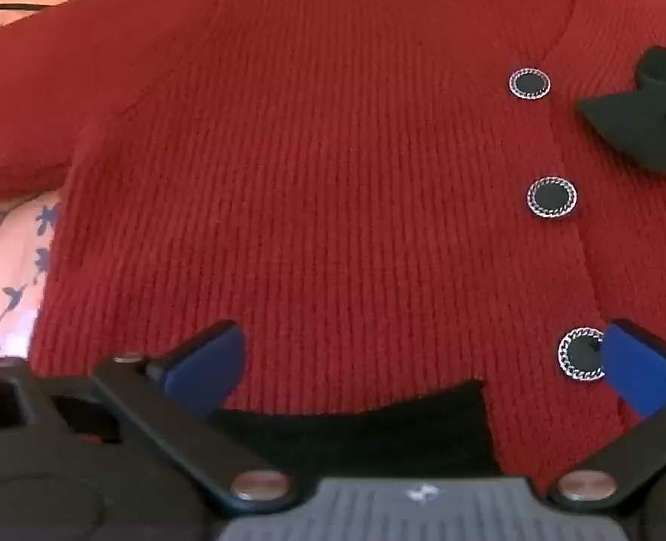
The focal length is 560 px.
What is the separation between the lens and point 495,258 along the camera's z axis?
217mm

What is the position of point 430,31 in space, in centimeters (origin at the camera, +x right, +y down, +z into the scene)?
(5.0, -12.8, 28.1)

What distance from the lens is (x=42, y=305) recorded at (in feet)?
0.677

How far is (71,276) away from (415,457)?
149 millimetres

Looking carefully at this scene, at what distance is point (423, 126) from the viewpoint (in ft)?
0.821

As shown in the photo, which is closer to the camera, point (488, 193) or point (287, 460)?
point (287, 460)

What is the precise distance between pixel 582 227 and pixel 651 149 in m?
0.061

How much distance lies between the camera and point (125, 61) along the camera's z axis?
273mm

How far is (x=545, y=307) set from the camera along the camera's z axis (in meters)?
0.205

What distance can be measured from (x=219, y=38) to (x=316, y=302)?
15.9cm

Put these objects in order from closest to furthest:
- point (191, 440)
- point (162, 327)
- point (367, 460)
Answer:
point (191, 440) < point (367, 460) < point (162, 327)

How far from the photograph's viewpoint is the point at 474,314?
0.207 metres

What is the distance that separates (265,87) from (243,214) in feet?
0.248

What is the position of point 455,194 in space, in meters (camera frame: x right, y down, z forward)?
(0.052, -0.032, 0.233)

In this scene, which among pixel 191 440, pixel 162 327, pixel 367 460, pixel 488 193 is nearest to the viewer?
pixel 191 440

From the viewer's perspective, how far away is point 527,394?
0.191 metres

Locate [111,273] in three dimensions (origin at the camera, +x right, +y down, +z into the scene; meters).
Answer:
(-0.089, 0.003, 0.214)

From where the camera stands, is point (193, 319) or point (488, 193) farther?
point (488, 193)

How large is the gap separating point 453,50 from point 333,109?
7.6 centimetres

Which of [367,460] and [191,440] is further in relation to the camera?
[367,460]

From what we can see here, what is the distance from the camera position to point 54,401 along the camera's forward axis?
0.090 m

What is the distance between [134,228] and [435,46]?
0.177 meters

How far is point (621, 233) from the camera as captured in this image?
220 millimetres
